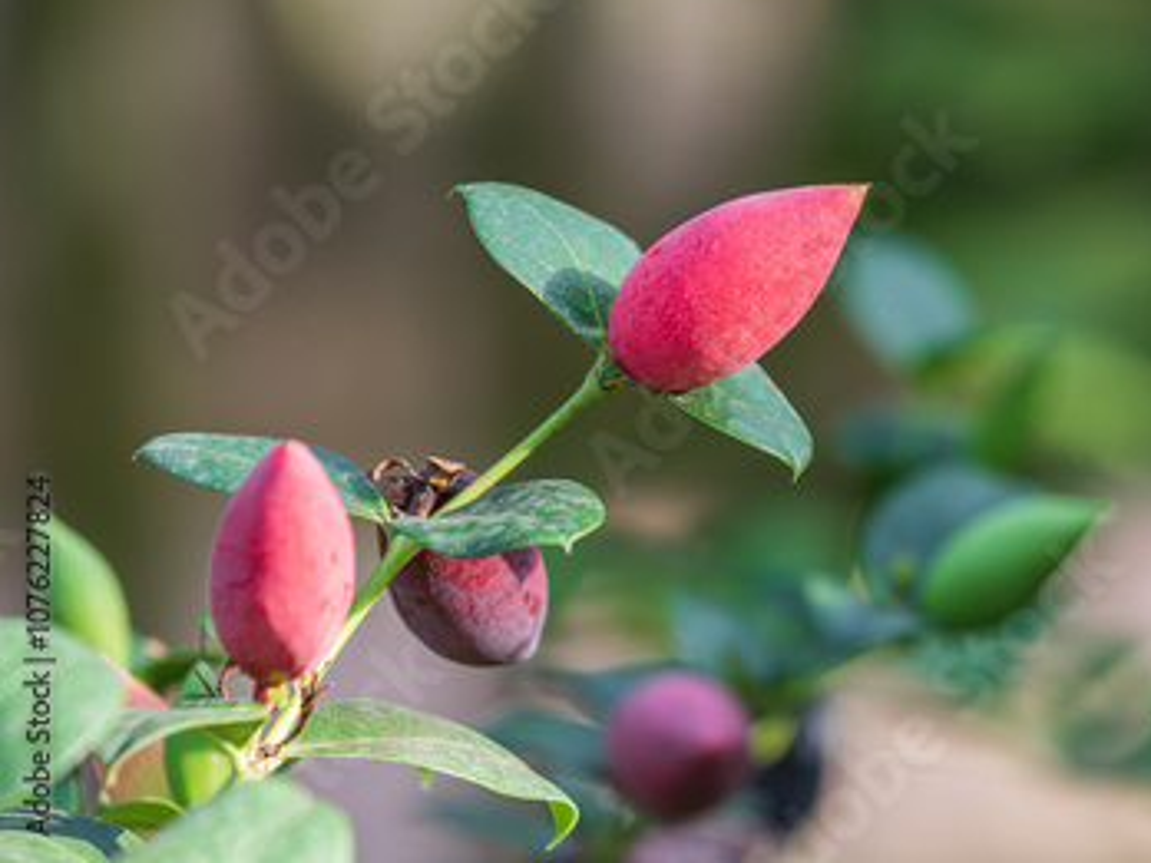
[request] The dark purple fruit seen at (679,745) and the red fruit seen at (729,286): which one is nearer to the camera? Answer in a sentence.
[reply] The dark purple fruit seen at (679,745) and the red fruit seen at (729,286) differ in depth, and the closer of them is the red fruit.
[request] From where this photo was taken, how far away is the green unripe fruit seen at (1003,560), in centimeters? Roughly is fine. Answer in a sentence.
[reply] From where the picture was taken, the green unripe fruit seen at (1003,560) is about 46 cm away.
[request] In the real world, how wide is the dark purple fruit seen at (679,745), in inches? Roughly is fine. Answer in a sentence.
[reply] The dark purple fruit seen at (679,745) has a width of 1 in.
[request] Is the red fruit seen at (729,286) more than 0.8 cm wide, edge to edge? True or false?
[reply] true
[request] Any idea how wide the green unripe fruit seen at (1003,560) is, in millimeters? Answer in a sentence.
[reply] The estimated width of the green unripe fruit seen at (1003,560) is 17 mm.
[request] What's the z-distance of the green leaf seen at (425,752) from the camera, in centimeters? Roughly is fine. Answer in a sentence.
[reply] Measured from the camera, the green leaf seen at (425,752) is 31 cm away.
